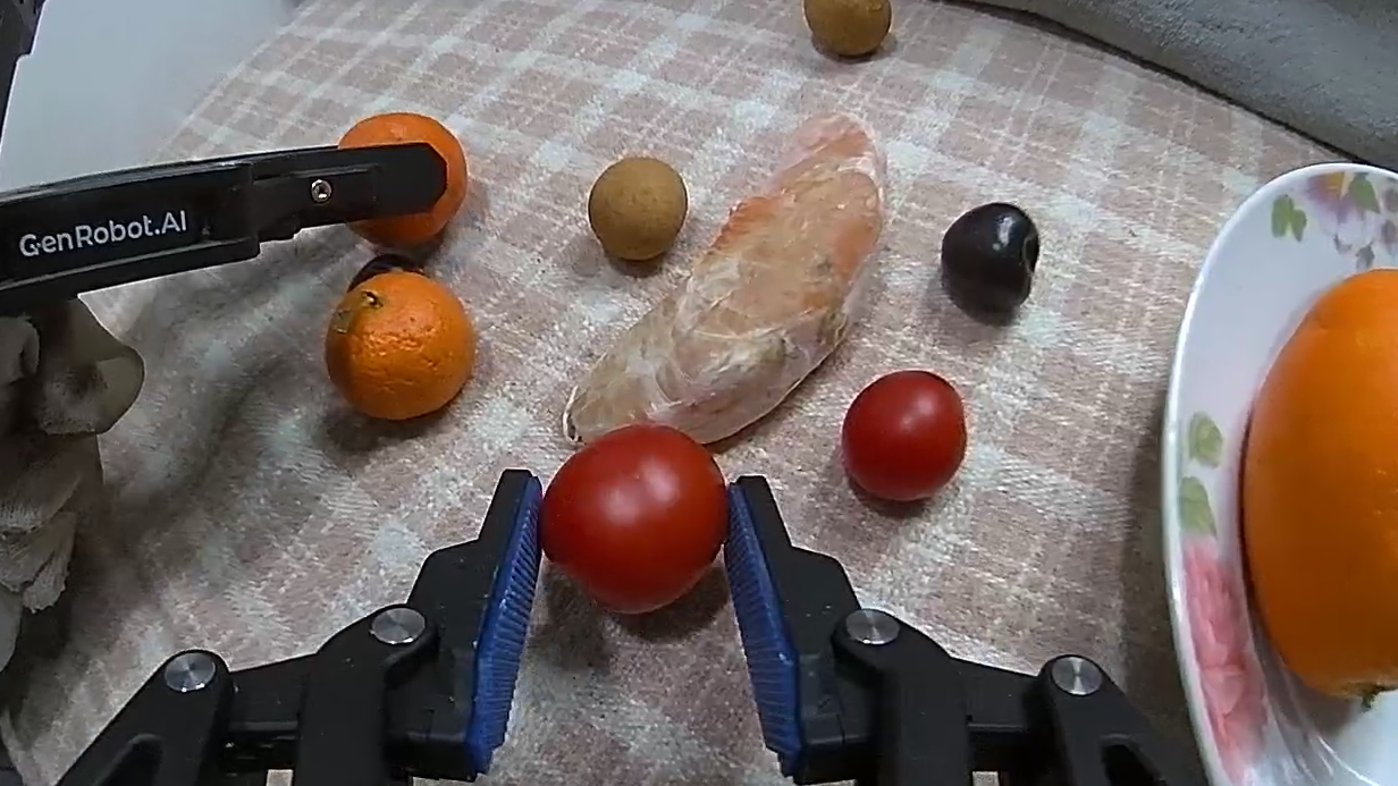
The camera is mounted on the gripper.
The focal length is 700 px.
In the picture, is the peeled pomelo segment seen at column 747, row 305 further left or further right than the dark plum seen at column 993, row 256?
=> left
Horizontal direction for moving the large red tomato seen at column 636, row 515 to the dark plum seen at column 993, row 256? (left/right)
=> right
Moving the small tomato seen at column 902, row 436 horizontally to reach the large red tomato seen at column 636, row 515: right or left?
=> left
On screen, is the small tomato seen at column 902, row 436 positioned down or up compared with the peeled pomelo segment seen at column 747, row 305?
=> down
Does the large red tomato seen at column 636, row 515 measure wider than 0.05 m? Reply YES or NO.
=> NO
